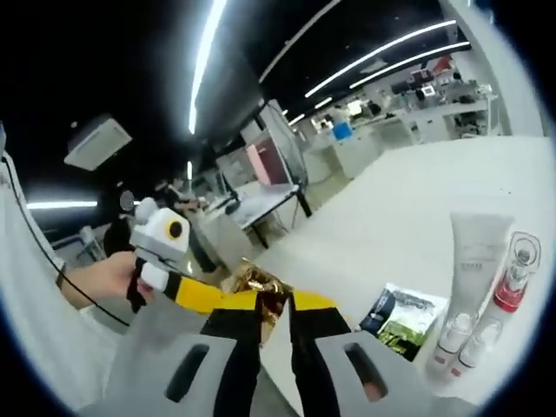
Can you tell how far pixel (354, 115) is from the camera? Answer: ~406.3 cm
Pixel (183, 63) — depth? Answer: ~155.4 cm
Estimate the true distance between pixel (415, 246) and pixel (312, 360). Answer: ~37.5 cm
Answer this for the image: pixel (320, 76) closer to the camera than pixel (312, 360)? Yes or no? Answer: No
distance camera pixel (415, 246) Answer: ~29.5 cm
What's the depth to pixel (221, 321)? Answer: ~6.9 cm
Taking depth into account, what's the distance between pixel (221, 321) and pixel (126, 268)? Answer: ~21.5 cm
